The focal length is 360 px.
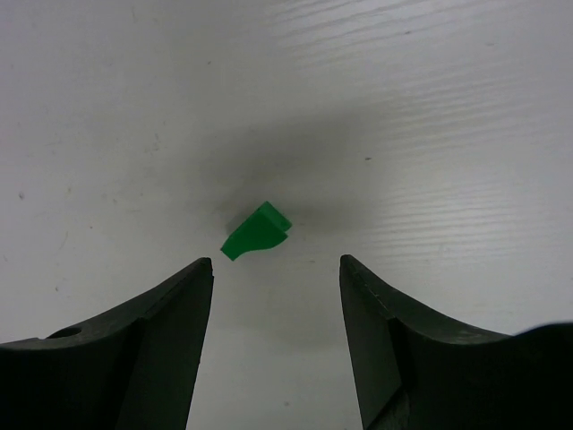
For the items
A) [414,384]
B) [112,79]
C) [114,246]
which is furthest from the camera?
[114,246]

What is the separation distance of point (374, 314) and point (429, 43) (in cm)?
12.0

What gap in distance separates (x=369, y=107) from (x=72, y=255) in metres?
0.19

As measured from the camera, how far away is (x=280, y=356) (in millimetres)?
221

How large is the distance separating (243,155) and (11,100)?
12.7cm

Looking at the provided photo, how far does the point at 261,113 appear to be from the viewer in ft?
0.55

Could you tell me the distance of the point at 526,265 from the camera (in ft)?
0.58

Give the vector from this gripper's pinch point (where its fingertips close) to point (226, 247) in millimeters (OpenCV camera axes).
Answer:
(-26, -4, 31)

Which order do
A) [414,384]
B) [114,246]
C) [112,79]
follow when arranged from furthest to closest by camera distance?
1. [114,246]
2. [112,79]
3. [414,384]

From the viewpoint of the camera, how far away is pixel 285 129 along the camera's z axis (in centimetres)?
16.9

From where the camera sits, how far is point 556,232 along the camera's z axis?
0.554 feet

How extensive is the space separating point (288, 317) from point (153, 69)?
0.15 m

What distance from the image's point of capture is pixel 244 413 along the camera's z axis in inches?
9.65

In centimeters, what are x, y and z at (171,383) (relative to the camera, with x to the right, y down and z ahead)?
(-3.2, 4.5, 9.5)

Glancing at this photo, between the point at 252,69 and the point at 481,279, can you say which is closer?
the point at 252,69

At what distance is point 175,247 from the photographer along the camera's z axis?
0.20 metres

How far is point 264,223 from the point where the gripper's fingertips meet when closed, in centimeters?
2.9

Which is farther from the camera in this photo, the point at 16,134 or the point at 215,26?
the point at 16,134

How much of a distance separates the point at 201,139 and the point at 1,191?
0.428 ft

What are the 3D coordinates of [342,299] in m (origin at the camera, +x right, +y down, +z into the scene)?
(0.022, 0.033, 0.141)

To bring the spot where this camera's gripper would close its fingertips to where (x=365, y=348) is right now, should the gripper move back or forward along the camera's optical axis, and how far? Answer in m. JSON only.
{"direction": "back", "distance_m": 0.049}

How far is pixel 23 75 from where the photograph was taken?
6.97 inches

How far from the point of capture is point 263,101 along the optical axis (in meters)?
0.17

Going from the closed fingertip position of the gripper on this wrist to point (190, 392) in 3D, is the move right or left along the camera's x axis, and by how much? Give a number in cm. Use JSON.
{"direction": "left", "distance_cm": 2.7}

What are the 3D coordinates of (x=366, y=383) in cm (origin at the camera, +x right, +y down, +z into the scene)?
(2.2, 4.7, 10.0)

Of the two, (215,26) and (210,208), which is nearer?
(215,26)

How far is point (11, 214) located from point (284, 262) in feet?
0.55
